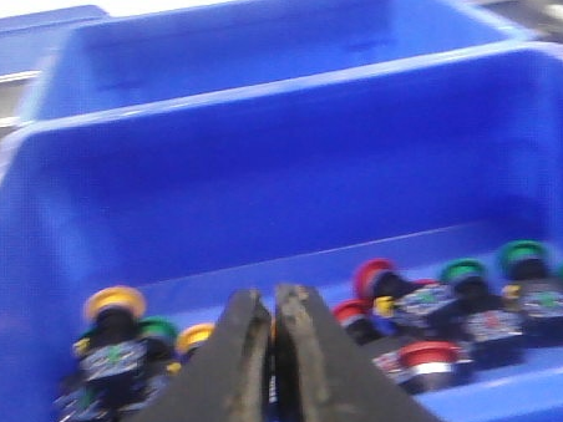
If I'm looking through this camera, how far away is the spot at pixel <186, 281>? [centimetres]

53.3 cm

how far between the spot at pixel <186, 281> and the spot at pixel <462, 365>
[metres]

0.243 m

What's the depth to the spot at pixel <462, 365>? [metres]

0.400 m

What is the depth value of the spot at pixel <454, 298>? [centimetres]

40.0 cm

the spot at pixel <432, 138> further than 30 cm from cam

yes

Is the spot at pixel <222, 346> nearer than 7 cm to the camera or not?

no

